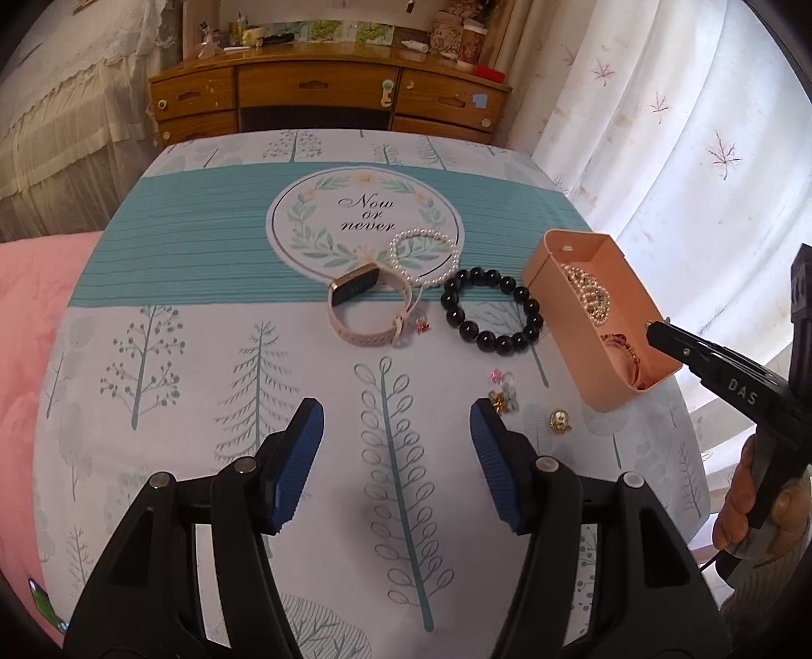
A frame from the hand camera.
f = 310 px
Q: Suppose the image is a map with north at the bottom. Is the wooden dresser north of the pink watch?
A: No.
Q: With only the camera's flash lighting them and equally reflective surfaces, which should I tell someone will look dimmer, the pink watch or the wooden dresser?
A: The wooden dresser.
